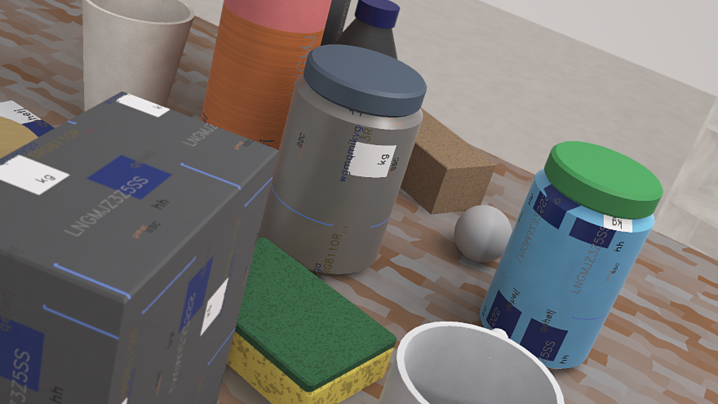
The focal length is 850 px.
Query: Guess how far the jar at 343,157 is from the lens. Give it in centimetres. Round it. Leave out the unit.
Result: 48
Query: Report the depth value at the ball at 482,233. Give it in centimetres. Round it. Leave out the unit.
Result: 57
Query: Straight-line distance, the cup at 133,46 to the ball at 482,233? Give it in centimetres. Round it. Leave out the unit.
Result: 27
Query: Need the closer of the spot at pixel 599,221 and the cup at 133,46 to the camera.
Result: spot at pixel 599,221
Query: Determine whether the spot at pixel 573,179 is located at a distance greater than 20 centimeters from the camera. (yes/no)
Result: Yes.
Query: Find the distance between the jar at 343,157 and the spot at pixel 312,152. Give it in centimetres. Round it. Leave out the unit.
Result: 2
